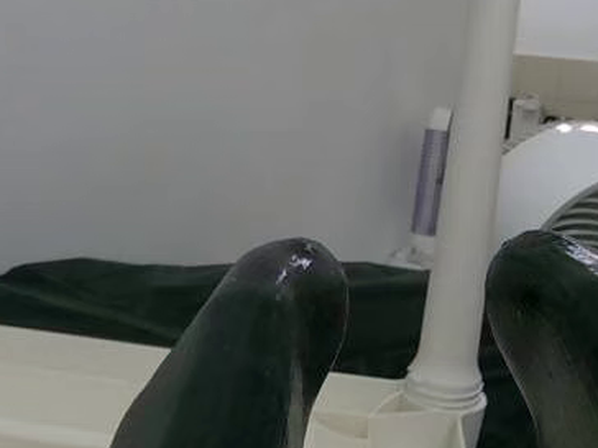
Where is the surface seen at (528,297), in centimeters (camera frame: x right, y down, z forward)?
(3.0, 1.0, 8.5)

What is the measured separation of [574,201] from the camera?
0.623m

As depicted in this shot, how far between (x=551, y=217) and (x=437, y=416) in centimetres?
34.4

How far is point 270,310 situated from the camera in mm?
75

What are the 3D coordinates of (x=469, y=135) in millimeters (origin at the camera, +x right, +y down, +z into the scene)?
(104, -54, 400)

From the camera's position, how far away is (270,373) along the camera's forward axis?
6.5cm

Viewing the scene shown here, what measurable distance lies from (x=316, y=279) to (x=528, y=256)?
0.029 m

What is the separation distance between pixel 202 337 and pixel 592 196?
627mm

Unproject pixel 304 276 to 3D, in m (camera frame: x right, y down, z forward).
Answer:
(0.001, 0.007, 0.086)

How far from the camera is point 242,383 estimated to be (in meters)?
0.063

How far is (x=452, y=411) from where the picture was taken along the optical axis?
370mm

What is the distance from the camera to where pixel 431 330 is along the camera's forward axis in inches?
16.21

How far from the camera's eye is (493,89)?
0.394 meters

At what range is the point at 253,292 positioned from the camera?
79 millimetres

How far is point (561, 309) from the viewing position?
0.075 meters
